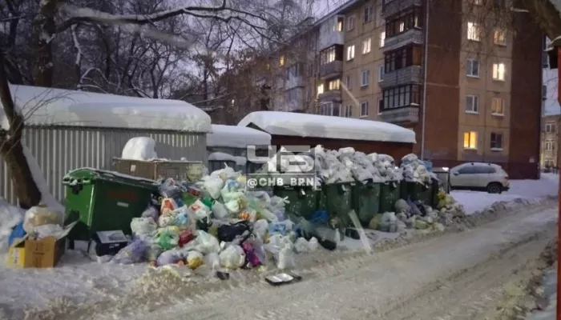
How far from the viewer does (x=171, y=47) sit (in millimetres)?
19109

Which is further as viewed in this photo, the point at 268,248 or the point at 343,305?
the point at 268,248

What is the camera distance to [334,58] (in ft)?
120

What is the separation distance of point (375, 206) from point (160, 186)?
4.93m

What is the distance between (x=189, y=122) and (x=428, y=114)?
20.6m

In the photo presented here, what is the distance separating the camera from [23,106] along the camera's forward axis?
28.1 feet

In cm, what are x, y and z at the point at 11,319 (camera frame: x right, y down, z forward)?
(-260, 155, 445)

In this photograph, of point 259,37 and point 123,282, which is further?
point 259,37

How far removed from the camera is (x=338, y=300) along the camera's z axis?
5406 millimetres

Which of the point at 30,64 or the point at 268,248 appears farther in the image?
the point at 30,64

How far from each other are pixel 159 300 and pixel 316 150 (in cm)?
499

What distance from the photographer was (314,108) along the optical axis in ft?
106

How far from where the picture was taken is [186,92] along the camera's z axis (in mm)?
24422

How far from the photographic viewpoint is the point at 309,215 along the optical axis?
28.4ft

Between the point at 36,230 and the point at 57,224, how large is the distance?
0.42m

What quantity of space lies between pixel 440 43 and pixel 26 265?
26.9 metres

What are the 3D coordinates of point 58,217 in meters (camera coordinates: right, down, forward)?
(-3.21, 0.83, 6.64)

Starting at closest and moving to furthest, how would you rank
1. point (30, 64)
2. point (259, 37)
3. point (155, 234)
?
1. point (155, 234)
2. point (259, 37)
3. point (30, 64)

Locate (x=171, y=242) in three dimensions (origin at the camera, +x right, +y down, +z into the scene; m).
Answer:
(-1.53, 1.16, 6.47)

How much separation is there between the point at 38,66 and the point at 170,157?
212 inches

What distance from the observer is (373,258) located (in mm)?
7707

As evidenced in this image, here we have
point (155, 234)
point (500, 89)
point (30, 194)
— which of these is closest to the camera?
point (155, 234)

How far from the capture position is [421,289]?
19.5 ft
